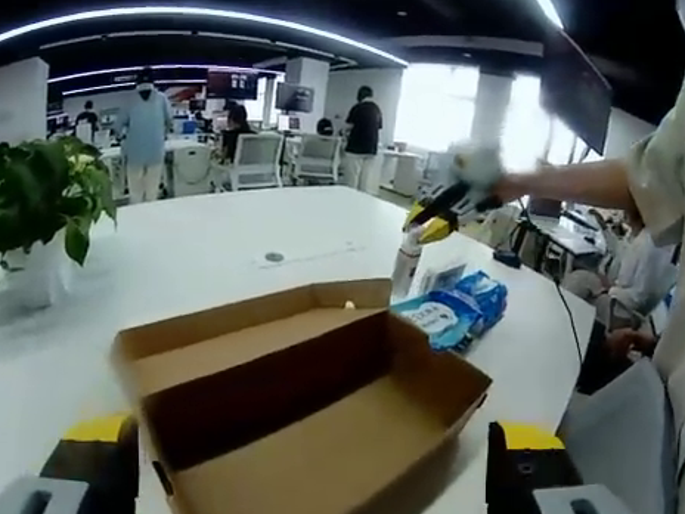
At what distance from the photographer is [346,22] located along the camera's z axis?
378.0 centimetres

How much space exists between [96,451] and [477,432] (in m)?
0.376

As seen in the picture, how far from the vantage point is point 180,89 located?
5.115 meters

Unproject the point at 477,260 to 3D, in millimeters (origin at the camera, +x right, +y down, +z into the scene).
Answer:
(386, 6, 831)

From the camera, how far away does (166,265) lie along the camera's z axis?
55.2 cm

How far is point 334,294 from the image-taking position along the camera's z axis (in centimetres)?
45.0

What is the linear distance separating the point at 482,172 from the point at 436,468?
1.267ft

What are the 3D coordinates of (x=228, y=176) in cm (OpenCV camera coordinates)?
(-100.8, -73.4, 259.2)

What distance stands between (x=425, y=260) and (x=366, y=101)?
3182 millimetres

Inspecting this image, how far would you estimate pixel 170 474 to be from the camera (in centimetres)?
19.8

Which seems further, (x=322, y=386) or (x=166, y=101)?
(x=166, y=101)

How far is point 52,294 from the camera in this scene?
0.358m

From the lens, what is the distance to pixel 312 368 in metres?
0.304

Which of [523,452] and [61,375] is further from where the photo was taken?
[61,375]

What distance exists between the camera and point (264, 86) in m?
5.384

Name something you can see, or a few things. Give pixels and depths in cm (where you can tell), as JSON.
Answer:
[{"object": "plant", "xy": [25, 206]}, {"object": "blue packet", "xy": [456, 307], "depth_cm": 48.6}, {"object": "bottle", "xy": [406, 263], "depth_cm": 45.5}, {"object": "shoe box", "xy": [300, 426], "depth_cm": 28.7}]

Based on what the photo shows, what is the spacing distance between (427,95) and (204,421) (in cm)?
565.9

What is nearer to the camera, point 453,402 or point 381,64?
point 453,402
